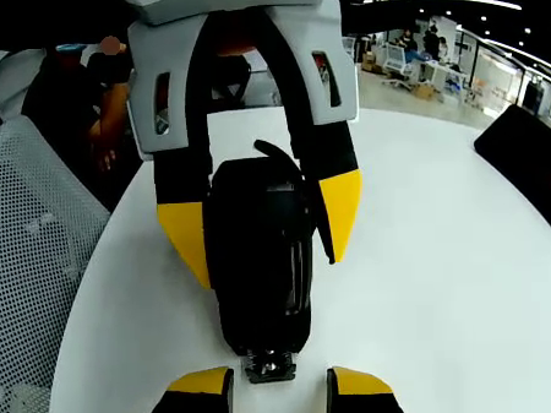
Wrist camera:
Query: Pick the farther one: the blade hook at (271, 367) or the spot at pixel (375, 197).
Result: spot at pixel (375, 197)
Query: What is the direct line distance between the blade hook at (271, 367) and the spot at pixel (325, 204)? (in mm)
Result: 85
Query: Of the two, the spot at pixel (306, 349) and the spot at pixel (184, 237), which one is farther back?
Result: spot at pixel (306, 349)
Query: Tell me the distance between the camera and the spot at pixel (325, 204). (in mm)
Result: 117
